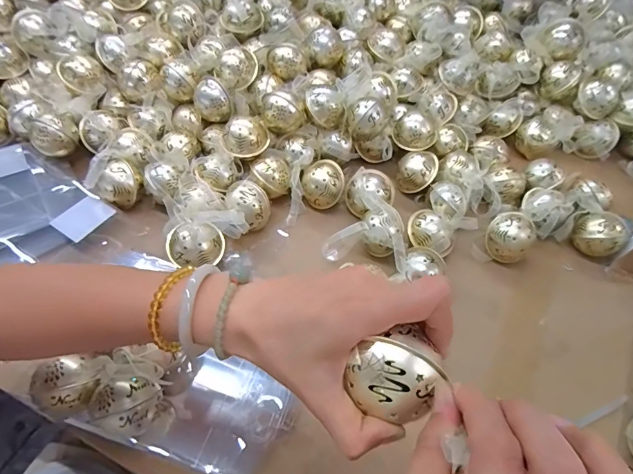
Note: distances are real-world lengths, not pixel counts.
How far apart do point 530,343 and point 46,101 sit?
2.242 feet

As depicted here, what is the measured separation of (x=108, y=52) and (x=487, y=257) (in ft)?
1.863

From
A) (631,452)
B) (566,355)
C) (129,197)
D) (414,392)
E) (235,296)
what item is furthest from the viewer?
(129,197)

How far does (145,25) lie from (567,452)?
27.32 inches

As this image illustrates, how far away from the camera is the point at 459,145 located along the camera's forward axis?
56.6 centimetres

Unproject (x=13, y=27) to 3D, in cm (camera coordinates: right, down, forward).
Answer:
(-44.2, -30.5, 60.5)

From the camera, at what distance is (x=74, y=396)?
1.119 feet

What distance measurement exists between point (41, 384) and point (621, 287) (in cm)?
61.1

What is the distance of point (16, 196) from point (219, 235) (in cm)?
27.2

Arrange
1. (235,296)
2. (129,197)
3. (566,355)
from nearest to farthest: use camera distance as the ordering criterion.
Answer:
(235,296) → (566,355) → (129,197)

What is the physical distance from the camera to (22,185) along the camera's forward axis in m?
0.516

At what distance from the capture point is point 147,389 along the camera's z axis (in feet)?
1.121

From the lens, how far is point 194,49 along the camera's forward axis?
0.573 meters

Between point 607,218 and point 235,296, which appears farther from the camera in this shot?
point 607,218

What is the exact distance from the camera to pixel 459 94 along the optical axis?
607 mm

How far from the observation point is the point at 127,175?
0.501 meters

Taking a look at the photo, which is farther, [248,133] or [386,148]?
[386,148]

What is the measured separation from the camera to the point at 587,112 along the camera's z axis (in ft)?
1.956

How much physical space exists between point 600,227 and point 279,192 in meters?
0.392

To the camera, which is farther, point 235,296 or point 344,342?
point 235,296

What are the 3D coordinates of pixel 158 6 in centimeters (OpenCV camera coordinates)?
(-24.1, -35.2, 63.2)

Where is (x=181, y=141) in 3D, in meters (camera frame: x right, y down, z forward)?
(-0.172, -0.122, 0.528)

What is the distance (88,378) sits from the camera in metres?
0.343
